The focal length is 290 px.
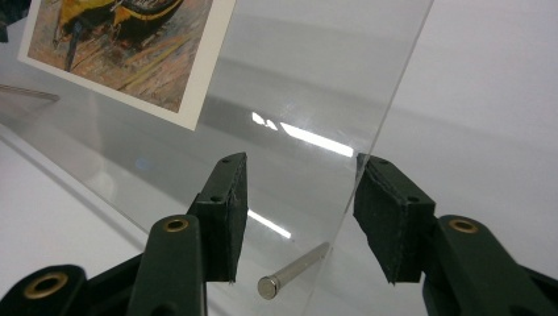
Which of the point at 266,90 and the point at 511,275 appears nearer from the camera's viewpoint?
the point at 511,275

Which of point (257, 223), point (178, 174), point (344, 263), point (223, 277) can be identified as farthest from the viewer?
point (178, 174)

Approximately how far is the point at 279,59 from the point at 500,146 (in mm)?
193

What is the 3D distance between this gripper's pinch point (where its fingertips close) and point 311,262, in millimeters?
67

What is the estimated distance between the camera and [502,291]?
0.05 metres

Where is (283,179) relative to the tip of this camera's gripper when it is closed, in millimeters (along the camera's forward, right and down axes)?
(81, -5, 6)

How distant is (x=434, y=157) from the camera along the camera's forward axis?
187 millimetres

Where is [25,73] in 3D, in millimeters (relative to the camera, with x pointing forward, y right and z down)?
(331, -294, -100)

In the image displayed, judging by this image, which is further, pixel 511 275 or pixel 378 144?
pixel 378 144

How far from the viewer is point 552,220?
0.15 meters

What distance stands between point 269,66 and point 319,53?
0.05 meters

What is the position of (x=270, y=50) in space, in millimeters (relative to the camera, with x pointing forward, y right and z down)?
(290, -7, -110)

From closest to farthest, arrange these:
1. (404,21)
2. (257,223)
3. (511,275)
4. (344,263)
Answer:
(511,275) → (344,263) → (257,223) → (404,21)

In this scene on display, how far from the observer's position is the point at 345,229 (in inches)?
6.55

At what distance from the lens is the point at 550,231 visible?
0.15 metres

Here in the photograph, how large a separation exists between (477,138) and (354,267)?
0.12 meters

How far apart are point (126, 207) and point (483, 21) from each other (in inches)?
13.83

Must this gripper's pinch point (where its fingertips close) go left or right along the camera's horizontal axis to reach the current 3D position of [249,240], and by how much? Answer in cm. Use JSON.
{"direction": "left", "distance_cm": 2.6}

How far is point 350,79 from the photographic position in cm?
24.6

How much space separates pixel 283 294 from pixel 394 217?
0.10 meters

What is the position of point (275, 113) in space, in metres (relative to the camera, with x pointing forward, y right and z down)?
(0.233, -0.002, -0.037)

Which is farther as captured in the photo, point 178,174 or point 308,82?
point 308,82

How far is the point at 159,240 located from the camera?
0.06 metres

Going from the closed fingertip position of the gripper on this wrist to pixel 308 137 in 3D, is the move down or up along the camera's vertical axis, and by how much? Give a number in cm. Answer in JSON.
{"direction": "up", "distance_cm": 2.4}

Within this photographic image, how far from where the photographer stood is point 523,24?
0.26m

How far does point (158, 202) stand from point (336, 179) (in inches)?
4.80

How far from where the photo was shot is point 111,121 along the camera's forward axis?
0.840ft
